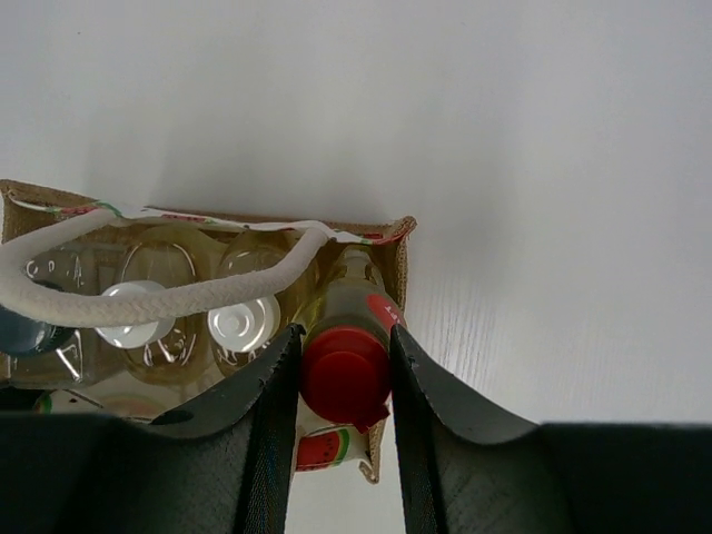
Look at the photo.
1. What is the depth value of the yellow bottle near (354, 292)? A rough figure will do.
Depth: 171mm.
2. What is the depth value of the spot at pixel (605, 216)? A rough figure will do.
Depth: 375mm.
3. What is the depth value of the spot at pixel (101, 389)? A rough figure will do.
Depth: 237mm.
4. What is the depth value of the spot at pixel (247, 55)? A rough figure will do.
Depth: 373mm.
